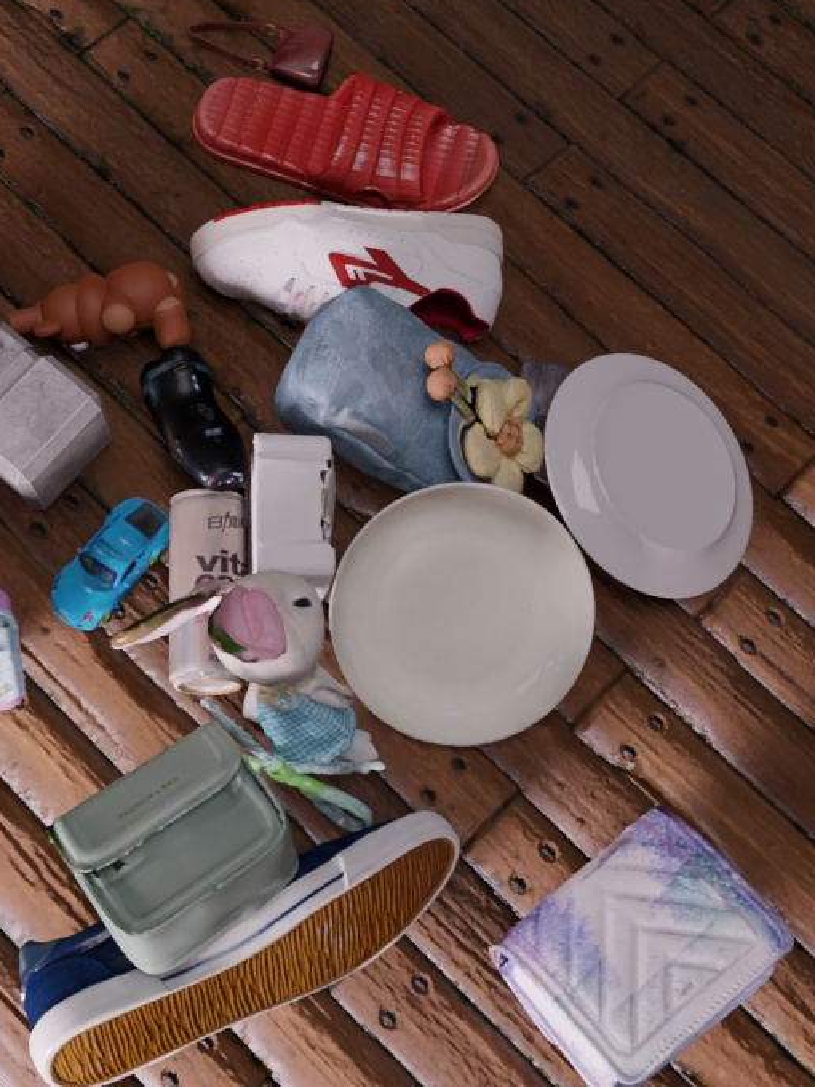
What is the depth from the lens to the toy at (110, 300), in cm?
108.6
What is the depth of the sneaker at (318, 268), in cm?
110.3
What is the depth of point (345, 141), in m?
1.134
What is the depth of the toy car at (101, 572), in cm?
103.0
